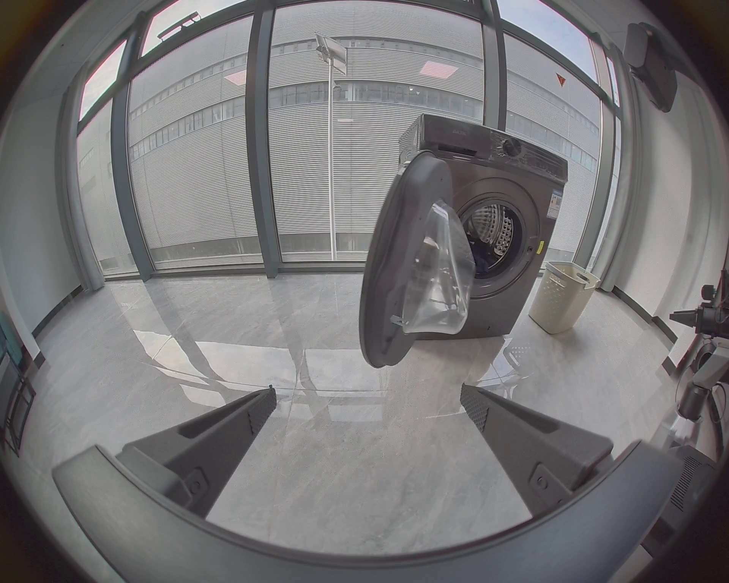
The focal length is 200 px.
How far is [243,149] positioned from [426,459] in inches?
69.57

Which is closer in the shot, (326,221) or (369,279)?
(369,279)

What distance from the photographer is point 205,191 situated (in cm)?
107.9

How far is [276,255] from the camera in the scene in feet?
4.390

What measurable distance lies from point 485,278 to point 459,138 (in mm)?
502

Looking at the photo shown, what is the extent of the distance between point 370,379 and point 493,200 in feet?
2.432

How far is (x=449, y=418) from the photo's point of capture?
543mm

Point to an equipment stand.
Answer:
[706, 358]

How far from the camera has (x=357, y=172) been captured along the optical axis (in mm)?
1129

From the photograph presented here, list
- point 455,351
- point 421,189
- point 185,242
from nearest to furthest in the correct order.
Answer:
point 421,189 → point 455,351 → point 185,242

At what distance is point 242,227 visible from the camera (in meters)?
1.249

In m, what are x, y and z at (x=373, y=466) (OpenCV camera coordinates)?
(0.025, 0.482, 0.429)

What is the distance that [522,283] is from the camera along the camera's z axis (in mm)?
683

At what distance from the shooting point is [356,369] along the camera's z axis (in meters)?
0.716

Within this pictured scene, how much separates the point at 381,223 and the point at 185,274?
192.6 cm

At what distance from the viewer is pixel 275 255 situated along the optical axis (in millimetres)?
1327

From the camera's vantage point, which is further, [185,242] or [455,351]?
[185,242]

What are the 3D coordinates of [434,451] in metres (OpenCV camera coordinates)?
(0.205, 0.469, 0.456)
